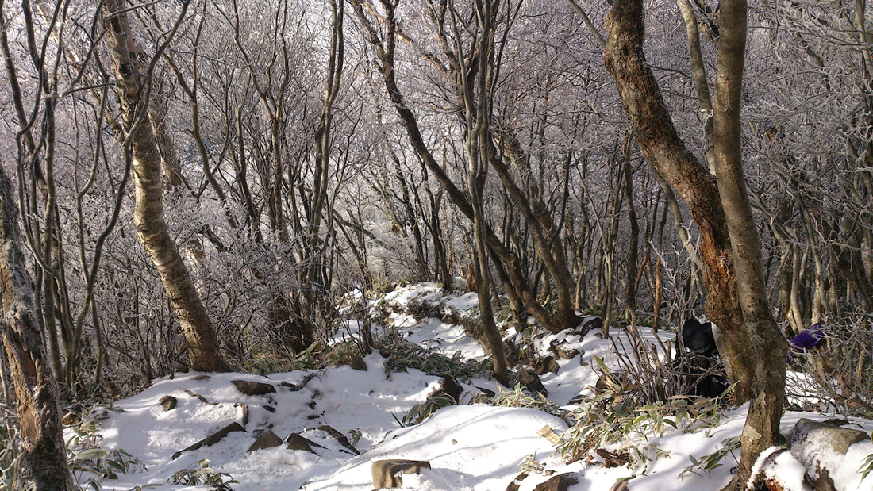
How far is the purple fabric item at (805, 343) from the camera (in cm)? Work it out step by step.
Opposite edges: (787, 358), (824, 334)
True size ≈ 29.8 cm
Apparent size = √((824 - 787)² + (358 - 334)²) = 44 px
Focal length ≈ 530 px
Distance = focal length × true size / apparent size = 530 × 29.8 / 44 = 359.0 cm
